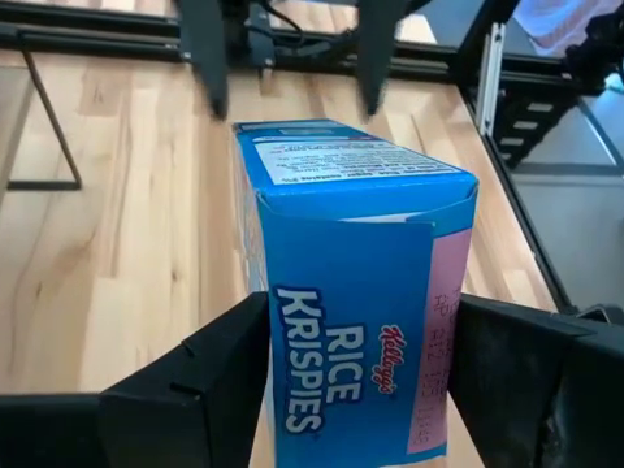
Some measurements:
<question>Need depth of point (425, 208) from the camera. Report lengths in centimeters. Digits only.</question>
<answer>7.6</answer>
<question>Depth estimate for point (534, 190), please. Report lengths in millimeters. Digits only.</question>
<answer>1896</answer>
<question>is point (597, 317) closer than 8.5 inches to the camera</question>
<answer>No.</answer>
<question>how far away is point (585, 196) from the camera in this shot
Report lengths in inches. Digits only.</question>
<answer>76.6</answer>
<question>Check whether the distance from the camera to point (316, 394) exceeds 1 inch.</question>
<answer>Yes.</answer>
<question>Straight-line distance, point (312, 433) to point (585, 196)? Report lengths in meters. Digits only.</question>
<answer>2.260</answer>
